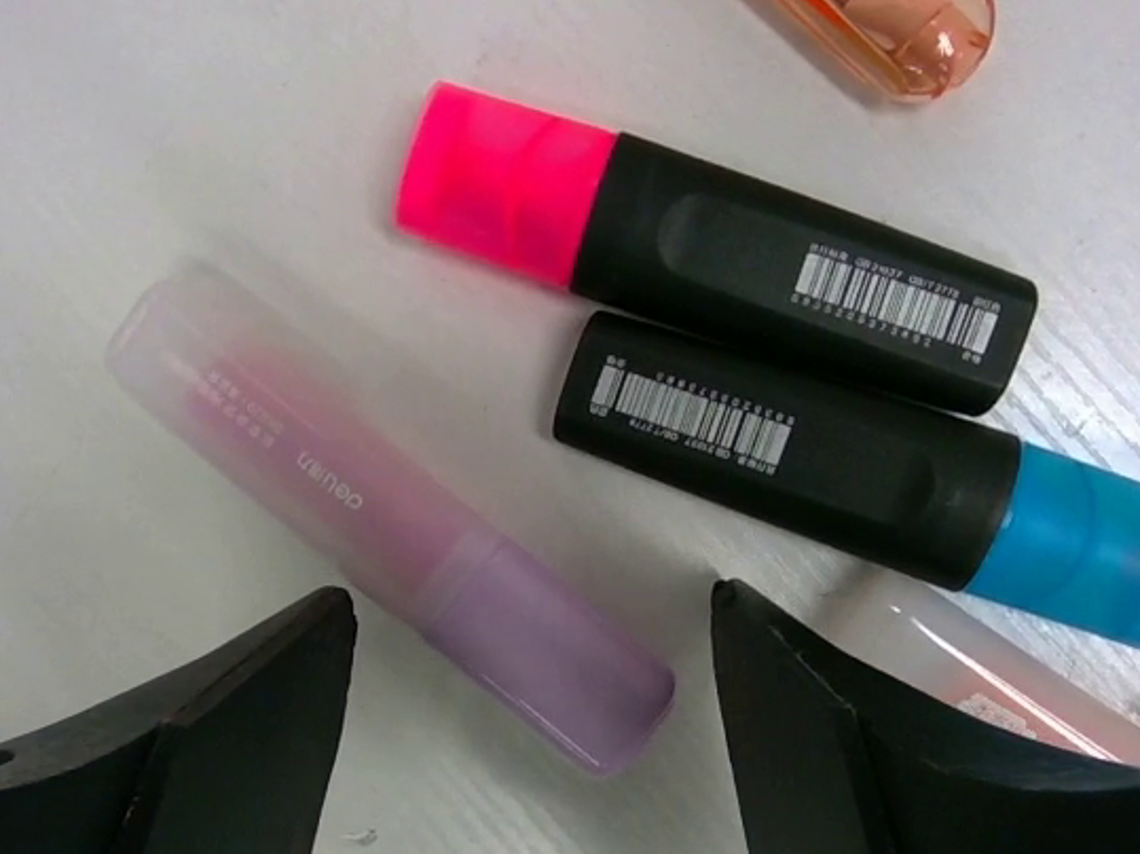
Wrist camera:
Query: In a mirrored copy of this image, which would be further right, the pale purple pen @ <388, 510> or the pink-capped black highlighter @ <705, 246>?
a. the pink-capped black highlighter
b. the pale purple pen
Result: b
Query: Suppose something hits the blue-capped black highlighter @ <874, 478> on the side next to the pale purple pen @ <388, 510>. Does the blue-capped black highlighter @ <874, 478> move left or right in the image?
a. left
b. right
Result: b
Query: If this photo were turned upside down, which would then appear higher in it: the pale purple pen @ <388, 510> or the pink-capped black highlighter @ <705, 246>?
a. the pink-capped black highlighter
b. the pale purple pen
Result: b
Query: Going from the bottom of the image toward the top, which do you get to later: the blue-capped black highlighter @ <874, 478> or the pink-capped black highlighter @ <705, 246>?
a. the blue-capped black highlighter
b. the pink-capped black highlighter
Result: b
